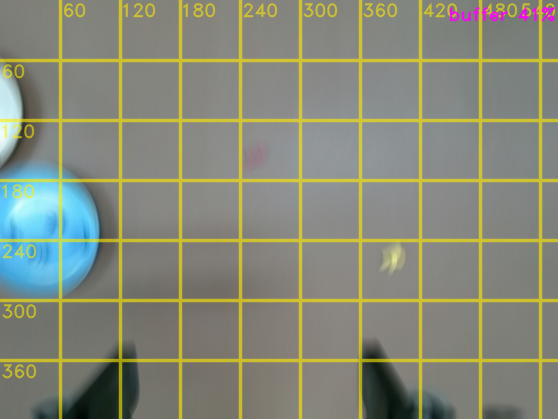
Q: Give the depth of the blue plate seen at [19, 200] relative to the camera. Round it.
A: 59 centimetres
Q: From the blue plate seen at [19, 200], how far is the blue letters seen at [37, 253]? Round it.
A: 9 centimetres
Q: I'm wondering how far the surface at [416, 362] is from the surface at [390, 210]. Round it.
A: 26 centimetres
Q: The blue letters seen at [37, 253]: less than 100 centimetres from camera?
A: yep
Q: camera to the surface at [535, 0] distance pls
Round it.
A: 58 centimetres
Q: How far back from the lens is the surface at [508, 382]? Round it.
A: 63 centimetres
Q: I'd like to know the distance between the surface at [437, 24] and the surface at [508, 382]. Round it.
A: 60 centimetres
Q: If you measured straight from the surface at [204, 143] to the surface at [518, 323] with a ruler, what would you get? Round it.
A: 59 centimetres
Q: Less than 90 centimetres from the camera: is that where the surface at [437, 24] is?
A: yep
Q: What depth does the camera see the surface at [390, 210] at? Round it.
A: 61 centimetres
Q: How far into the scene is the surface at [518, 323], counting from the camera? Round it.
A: 62 centimetres
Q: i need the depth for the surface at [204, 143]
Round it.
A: 60 centimetres
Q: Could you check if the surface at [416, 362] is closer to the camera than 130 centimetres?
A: yep
